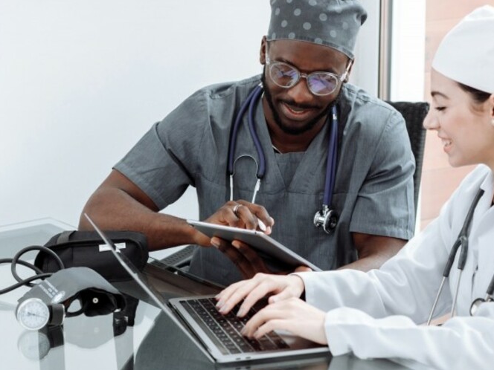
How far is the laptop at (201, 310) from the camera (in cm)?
148.7
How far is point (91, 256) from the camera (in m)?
1.923
